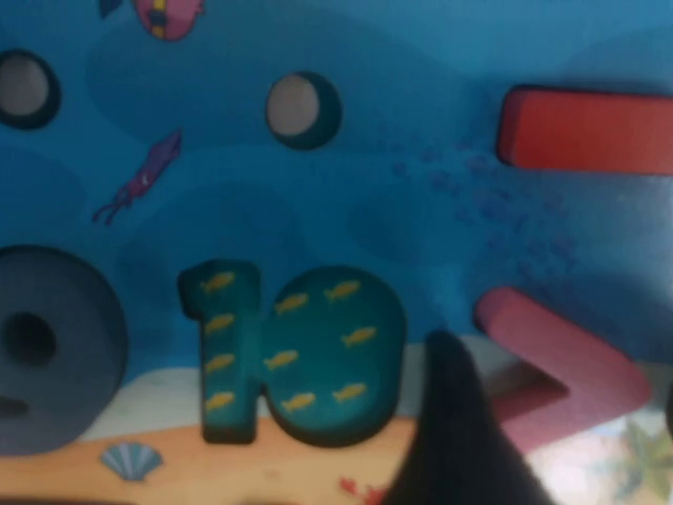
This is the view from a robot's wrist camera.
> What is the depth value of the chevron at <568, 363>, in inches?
4.6 in
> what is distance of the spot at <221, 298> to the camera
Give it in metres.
0.118 m
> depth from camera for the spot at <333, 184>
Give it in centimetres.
11.1 cm
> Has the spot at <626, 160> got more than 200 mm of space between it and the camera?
nope
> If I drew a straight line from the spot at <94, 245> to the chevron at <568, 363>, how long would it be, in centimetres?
8.8 cm
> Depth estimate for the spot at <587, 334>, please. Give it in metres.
0.116 m
